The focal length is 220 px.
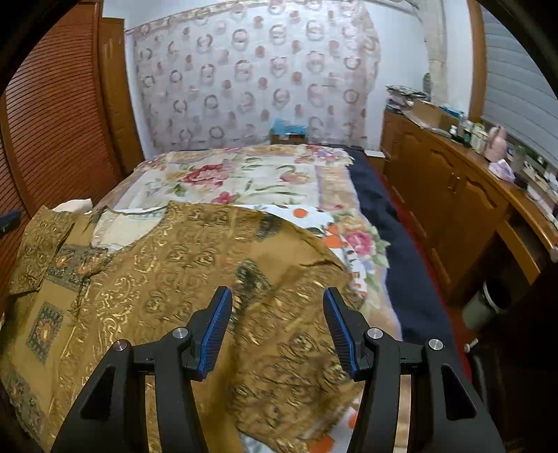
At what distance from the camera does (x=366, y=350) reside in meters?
0.068

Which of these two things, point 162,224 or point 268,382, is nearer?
point 268,382

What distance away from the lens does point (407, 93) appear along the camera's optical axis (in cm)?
117.4

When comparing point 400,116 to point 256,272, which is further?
point 400,116

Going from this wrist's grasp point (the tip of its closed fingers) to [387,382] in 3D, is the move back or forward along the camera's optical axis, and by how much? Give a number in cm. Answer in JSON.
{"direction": "back", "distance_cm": 8.0}

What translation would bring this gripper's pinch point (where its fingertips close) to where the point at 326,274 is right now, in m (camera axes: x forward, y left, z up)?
(0.062, -0.041, 0.004)

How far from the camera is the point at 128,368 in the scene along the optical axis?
0.163 ft

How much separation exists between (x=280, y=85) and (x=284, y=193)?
132.9 centimetres

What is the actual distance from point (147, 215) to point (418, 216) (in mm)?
1526

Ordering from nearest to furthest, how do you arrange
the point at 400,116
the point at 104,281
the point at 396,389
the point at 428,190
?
1. the point at 396,389
2. the point at 104,281
3. the point at 428,190
4. the point at 400,116

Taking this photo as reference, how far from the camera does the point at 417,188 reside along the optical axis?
125.8 cm

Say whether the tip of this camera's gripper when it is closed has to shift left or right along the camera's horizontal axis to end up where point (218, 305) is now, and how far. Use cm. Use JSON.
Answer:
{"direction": "left", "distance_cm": 2.9}

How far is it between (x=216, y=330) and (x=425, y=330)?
0.486m

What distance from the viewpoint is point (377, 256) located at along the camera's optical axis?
0.559 meters

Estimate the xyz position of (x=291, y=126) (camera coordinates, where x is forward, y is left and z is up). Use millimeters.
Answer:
(1717, -100, 974)

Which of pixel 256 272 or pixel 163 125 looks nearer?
pixel 256 272

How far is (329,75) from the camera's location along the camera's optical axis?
4.614 ft

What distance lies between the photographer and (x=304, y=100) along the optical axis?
1.590 metres

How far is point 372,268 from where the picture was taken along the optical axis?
1.736 ft

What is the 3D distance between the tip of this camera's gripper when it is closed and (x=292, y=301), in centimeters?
4.6

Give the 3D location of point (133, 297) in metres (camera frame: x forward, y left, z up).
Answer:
(0.179, 0.149, -0.061)

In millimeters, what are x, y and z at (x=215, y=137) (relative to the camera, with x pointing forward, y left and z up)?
(1843, 607, 954)

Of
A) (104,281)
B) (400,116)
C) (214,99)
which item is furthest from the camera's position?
(214,99)

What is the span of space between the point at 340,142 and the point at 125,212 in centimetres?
189.9

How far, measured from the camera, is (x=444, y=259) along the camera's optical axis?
0.980 metres

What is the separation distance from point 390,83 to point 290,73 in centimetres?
88.6

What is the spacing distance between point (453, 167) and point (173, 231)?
1283mm
